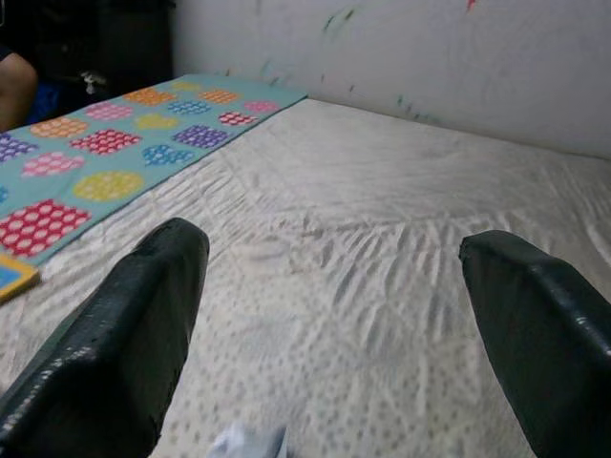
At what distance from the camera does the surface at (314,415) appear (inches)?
17.4 in.
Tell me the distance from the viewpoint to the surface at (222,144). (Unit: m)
1.060 m.
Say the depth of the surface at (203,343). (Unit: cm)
50.8 cm.
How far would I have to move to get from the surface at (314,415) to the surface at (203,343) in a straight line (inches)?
6.7 in.
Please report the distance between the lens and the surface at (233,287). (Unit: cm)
60.2 cm.
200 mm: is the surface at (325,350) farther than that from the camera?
Yes.
